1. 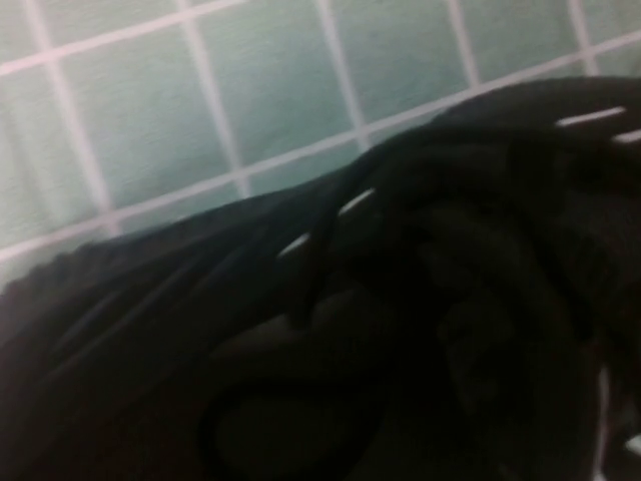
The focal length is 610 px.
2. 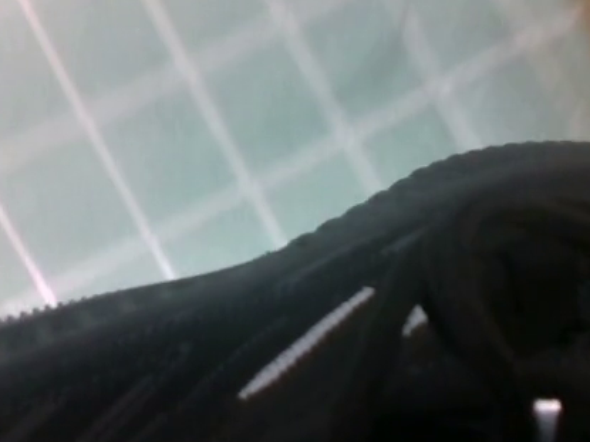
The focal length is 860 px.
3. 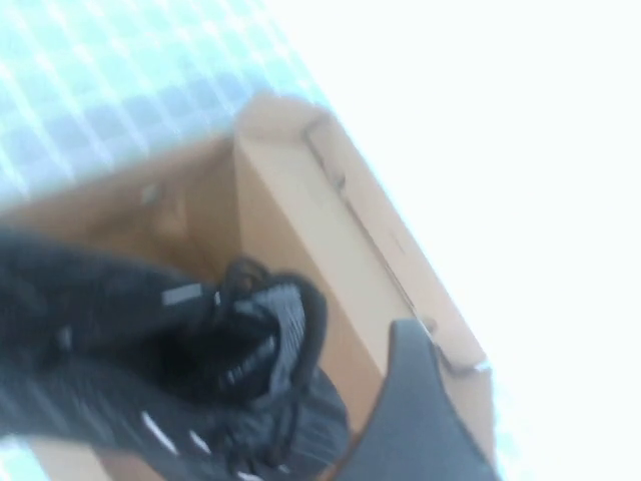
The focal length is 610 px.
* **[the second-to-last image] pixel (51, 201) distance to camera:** 0.321 m
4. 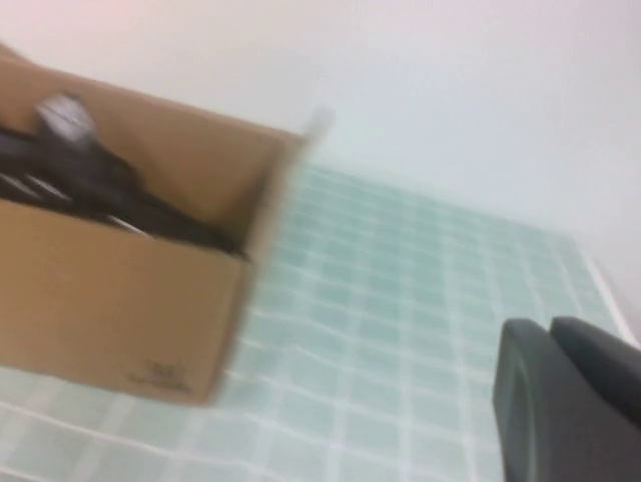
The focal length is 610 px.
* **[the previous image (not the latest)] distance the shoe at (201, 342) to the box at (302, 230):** 0.272 m
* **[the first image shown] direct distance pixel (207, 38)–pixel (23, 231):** 0.082 m
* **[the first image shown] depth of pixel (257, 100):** 0.194 m
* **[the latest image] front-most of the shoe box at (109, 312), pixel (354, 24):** The shoe box at (109, 312)
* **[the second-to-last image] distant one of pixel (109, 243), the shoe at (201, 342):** Pixel (109, 243)
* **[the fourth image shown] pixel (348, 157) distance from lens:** 0.788 m
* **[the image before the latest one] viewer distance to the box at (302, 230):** 0.501 m
